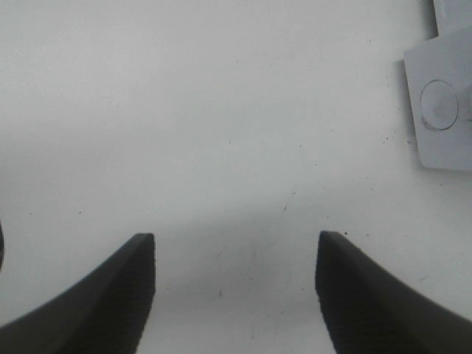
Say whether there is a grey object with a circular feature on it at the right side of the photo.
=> Yes, there is.
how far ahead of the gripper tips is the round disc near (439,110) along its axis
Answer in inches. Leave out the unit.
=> 6.1
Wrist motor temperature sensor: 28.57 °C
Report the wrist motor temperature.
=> 28.57 °C
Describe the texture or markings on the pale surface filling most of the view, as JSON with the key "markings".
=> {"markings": "small dark specks and scuffs"}
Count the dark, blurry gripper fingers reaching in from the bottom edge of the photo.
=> Two.
